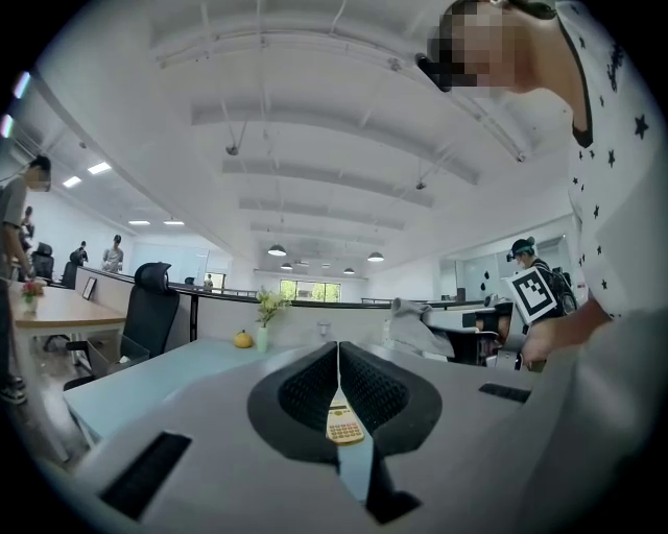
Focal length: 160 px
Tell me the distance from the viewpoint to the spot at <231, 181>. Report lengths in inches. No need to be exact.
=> 127 in
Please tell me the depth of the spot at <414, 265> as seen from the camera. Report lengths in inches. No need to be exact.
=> 185 in
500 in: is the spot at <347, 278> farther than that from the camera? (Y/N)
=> N
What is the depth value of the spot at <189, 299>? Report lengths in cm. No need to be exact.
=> 73 cm
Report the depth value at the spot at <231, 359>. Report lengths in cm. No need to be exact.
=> 54 cm
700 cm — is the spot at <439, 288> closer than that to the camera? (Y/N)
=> Y
